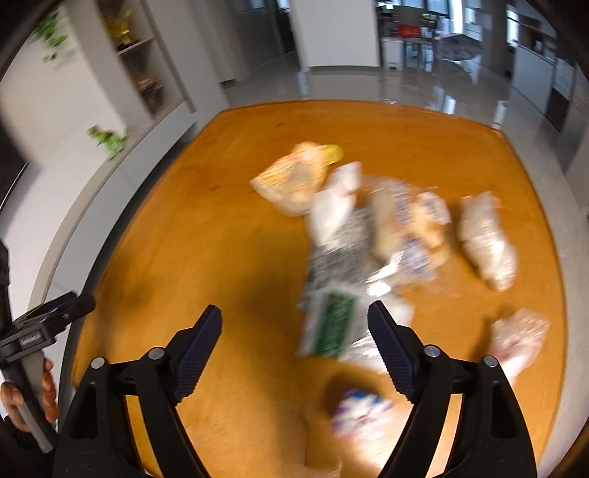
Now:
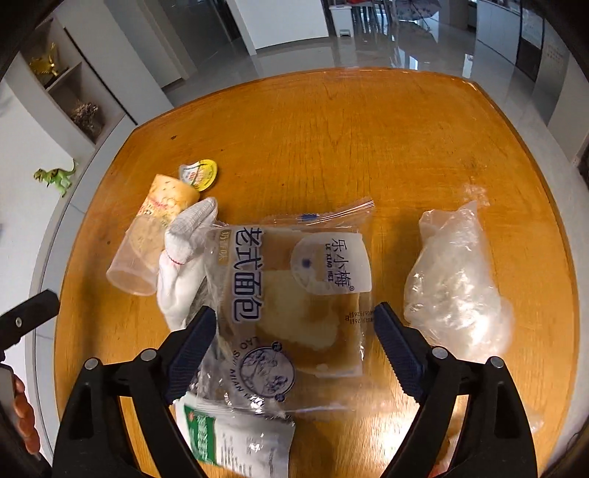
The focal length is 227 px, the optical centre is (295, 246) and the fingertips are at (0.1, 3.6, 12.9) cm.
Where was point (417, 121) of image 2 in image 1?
[445, 155]
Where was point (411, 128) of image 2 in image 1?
[439, 160]
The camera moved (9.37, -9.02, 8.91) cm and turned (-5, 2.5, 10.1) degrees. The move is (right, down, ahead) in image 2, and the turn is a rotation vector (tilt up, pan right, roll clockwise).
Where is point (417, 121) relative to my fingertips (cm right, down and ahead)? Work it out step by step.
Match in image 1: (445, 155)
Lens distortion: too large to triangulate
Depth by eye ≈ 19.7 cm
Right of the camera ≈ 13.6 cm
Down from the camera ≈ -13.9 cm
Offset = (right, down, depth) - fingertips = (13.6, -13.9, 19.7) - (0.1, 3.6, 12.9) = (13.5, -17.5, 6.8) cm
Between the fingers? no
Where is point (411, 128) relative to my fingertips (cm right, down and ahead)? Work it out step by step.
Match in image 1: (439, 160)
Lens distortion: too large to triangulate
Depth by eye ≈ 19.4 cm
Right of the camera ≈ 12.3 cm
Down from the camera ≈ -12.5 cm
Offset = (right, down, depth) - fingertips = (12.3, -12.5, 19.4) - (0.1, 3.6, 12.9) = (12.2, -16.1, 6.5) cm
Between the fingers? no
